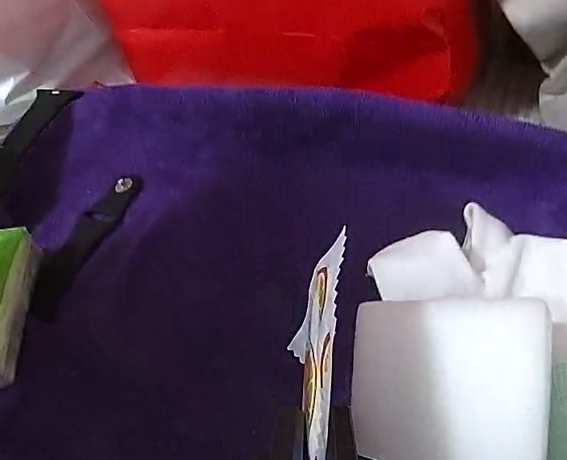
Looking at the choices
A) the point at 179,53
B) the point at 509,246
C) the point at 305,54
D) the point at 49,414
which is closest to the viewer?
the point at 509,246

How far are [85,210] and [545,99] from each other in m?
0.254

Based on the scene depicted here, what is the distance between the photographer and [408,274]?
15.0cm

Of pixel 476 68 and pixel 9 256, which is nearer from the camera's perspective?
pixel 9 256

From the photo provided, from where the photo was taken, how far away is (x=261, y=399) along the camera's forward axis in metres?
0.167

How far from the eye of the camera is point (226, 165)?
0.814 feet

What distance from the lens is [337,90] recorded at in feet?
0.727

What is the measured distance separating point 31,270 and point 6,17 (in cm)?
18.9

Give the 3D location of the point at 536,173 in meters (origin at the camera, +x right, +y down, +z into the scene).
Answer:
(0.106, -0.027, 0.189)

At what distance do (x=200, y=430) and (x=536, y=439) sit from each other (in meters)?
0.116

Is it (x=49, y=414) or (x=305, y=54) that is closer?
(x=49, y=414)

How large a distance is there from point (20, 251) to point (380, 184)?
171 mm

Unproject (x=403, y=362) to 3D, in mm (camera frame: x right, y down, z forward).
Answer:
(28, 31, 111)

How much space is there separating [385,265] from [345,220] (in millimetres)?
59

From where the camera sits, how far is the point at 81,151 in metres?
0.277

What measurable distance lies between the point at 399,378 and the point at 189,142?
0.605ft

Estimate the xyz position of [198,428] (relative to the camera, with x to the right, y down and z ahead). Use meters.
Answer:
(-0.031, 0.070, 0.164)

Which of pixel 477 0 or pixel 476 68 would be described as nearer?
pixel 477 0

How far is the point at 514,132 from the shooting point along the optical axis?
0.190 meters

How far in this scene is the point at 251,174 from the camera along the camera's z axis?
0.242 metres

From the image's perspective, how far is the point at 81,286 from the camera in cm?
21.9

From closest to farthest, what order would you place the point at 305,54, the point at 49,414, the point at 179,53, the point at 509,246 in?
the point at 509,246
the point at 49,414
the point at 305,54
the point at 179,53

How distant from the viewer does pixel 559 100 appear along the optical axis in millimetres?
210
